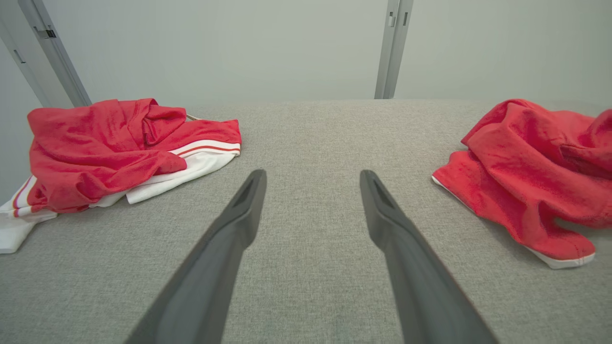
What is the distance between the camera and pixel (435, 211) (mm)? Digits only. 224
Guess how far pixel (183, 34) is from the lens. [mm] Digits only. 670
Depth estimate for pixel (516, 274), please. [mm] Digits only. 178
